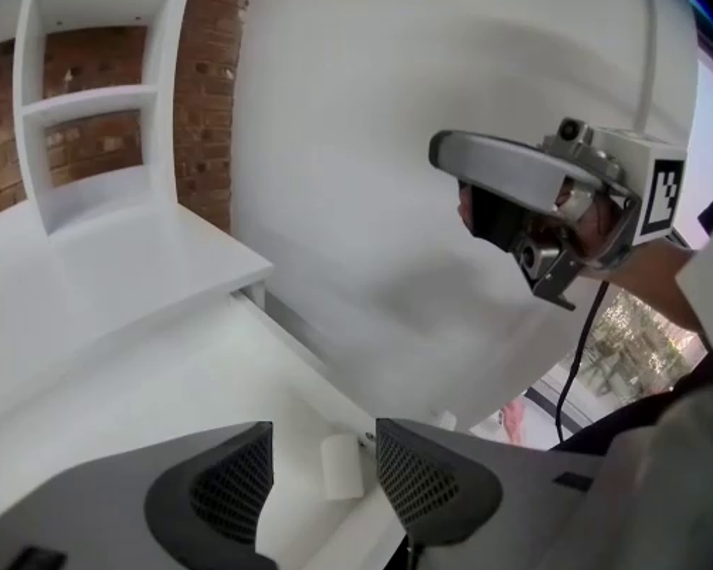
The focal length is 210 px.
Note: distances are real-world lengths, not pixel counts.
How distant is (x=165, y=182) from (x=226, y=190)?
1.593ft

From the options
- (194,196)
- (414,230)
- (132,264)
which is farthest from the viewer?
(194,196)

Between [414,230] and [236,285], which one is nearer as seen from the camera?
[236,285]

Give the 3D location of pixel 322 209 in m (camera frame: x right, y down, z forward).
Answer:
(-0.095, -0.222, 0.607)

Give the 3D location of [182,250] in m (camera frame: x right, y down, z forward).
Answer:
(-0.261, -0.060, 0.262)

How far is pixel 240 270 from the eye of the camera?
0.862 ft

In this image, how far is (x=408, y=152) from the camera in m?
0.449

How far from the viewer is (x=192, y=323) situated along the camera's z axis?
0.223 m

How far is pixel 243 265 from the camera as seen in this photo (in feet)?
0.889

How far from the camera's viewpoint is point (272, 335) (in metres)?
0.244

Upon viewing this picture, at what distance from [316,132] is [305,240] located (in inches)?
12.60

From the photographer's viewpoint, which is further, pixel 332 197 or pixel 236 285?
pixel 332 197

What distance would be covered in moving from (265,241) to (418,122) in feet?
2.105

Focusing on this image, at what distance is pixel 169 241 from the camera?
10.67 inches

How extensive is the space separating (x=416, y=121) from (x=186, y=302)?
54.6cm

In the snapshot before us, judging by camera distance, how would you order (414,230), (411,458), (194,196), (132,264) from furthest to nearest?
1. (194,196)
2. (414,230)
3. (132,264)
4. (411,458)

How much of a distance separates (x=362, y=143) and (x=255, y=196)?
1.478ft

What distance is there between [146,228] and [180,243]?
0.360ft

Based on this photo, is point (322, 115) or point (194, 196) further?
point (194, 196)

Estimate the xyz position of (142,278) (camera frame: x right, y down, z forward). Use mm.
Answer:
(-271, -17, 196)

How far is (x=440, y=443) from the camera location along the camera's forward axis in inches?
2.71

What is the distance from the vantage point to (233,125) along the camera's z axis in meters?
0.645

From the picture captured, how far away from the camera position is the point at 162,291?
19.5 centimetres
